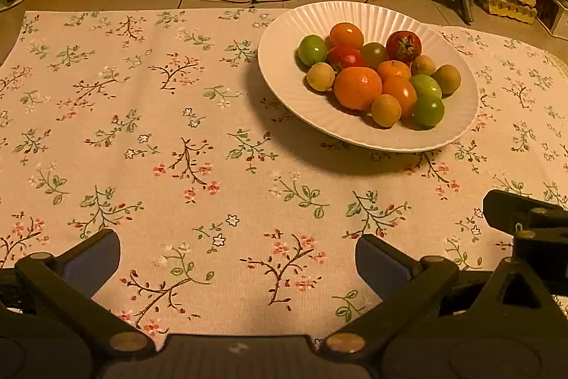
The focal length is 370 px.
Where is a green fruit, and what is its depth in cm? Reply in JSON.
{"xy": [428, 109], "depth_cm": 26.9}
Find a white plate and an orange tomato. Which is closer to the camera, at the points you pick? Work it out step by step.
White plate: at (280, 69), depth ≈ 31.9 cm
Orange tomato: at (357, 85), depth ≈ 28.9 cm
Depths: 28.9 < 31.9
Closer to the camera: orange tomato
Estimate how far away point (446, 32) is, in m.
0.416
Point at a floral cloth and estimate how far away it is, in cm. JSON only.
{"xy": [145, 125], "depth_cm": 31.5}
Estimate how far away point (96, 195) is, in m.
0.273
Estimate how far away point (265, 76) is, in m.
0.299
